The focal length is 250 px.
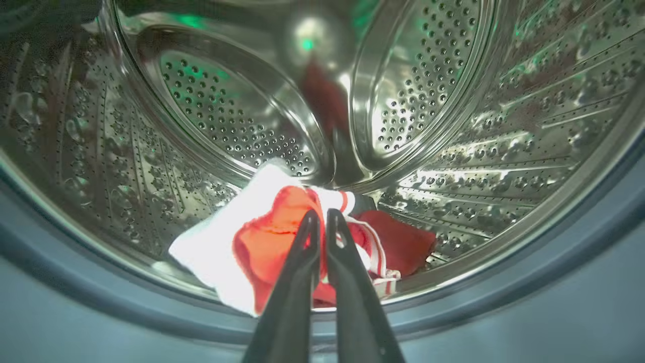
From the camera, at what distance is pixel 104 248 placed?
0.546 feet

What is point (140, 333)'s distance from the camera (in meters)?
0.154

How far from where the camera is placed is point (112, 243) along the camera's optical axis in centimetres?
17.6

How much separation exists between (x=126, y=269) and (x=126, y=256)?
1.1cm

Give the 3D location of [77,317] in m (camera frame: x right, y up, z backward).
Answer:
(-0.140, -0.082, -0.135)

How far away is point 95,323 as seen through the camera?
5.52 inches

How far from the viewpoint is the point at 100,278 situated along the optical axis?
0.156 m

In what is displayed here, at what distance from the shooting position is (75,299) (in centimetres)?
13.9

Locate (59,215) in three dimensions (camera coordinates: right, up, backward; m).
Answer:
(-0.167, -0.025, -0.151)

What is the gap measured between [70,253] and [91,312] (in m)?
0.039

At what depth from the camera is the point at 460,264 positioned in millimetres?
180

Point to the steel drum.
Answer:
(227,116)

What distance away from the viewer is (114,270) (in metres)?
0.165

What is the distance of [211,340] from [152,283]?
59mm
